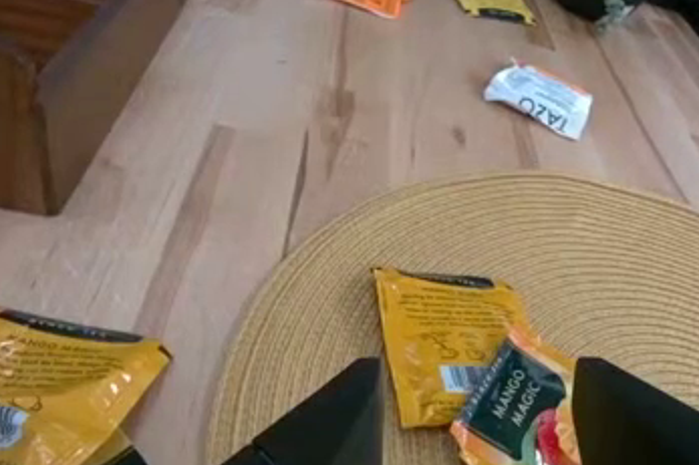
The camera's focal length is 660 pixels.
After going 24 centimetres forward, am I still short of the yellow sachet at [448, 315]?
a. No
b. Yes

a. No

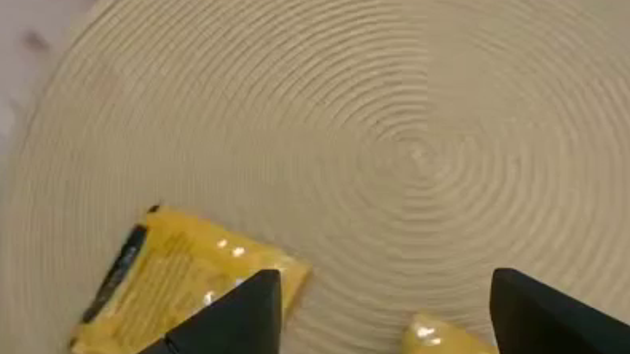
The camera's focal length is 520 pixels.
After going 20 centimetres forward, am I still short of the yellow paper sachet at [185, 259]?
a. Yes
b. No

b. No

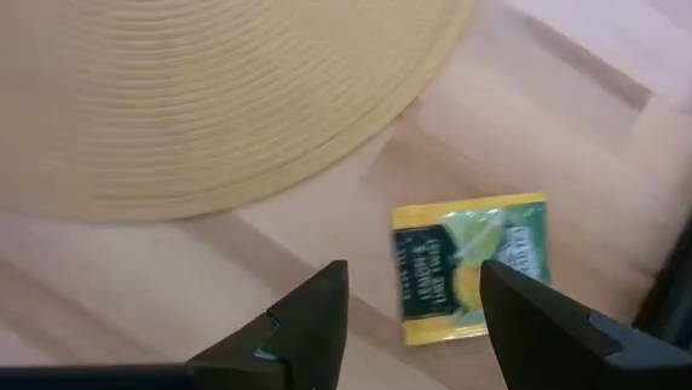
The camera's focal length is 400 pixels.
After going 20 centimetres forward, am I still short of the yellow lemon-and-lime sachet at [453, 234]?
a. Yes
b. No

b. No

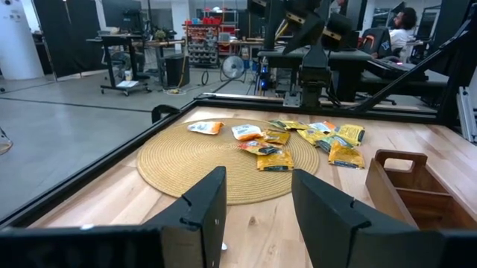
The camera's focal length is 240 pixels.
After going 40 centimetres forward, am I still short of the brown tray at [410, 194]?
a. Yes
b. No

b. No

